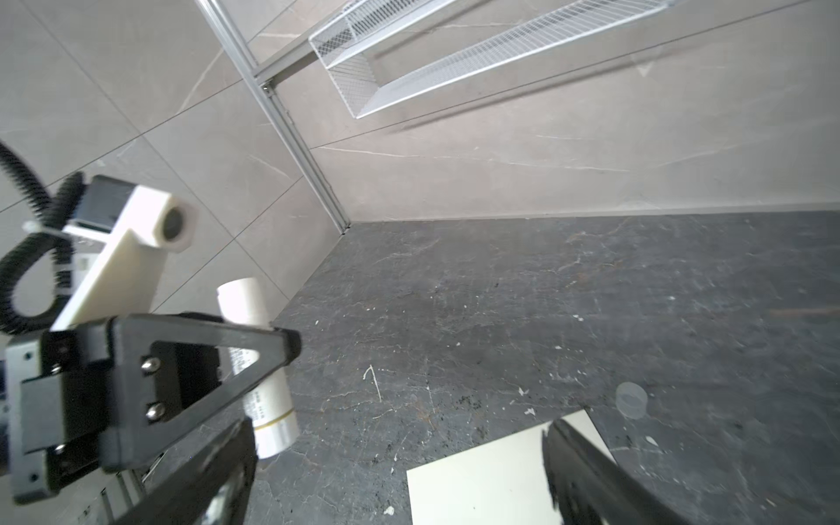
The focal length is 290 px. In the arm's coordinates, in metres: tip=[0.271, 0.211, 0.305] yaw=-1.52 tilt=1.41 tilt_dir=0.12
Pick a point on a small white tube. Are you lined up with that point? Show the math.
Small white tube: pixel (272, 399)
Spot straight below the gripper: below the image
Gap right in the image ≈ -0.088 m
Gap up in the image ≈ 0.045 m
Image right, in the arm's axes = (cos(yaw), sin(yaw)) = (cos(-1.52), sin(-1.52)) = (0.051, -0.999)
Image up, in the arm's axes = (-sin(yaw), cos(yaw)) = (0.999, 0.051)
Move = gap right * image right + gap up * image up = -0.088 * (0.051, -0.999) + 0.045 * (0.999, 0.051) = (0.040, 0.090) m
New position = tip + move = (0.271, 0.211) + (0.040, 0.090) = (0.311, 0.301) m
Distance to move = sqrt(0.040^2 + 0.090^2) = 0.098 m
Lined up (within 0.02 m)? 0.098 >= 0.02, so no
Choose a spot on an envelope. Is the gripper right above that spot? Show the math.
Envelope: pixel (481, 486)
Spot straight below the gripper: below the image
Gap right in the image ≈ -0.022 m
Gap up in the image ≈ 0.072 m
Image right, in the arm's axes = (cos(yaw), sin(yaw)) = (cos(-1.52), sin(-1.52)) = (0.051, -0.999)
Image up, in the arm's axes = (-sin(yaw), cos(yaw)) = (0.999, 0.051)
Move = gap right * image right + gap up * image up = -0.022 * (0.051, -0.999) + 0.072 * (0.999, 0.051) = (0.071, 0.026) m
New position = tip + move = (0.271, 0.211) + (0.071, 0.026) = (0.342, 0.237) m
Distance to move = sqrt(0.071^2 + 0.026^2) = 0.076 m
Lined up (within 0.02 m)? 0.076 >= 0.02, so no
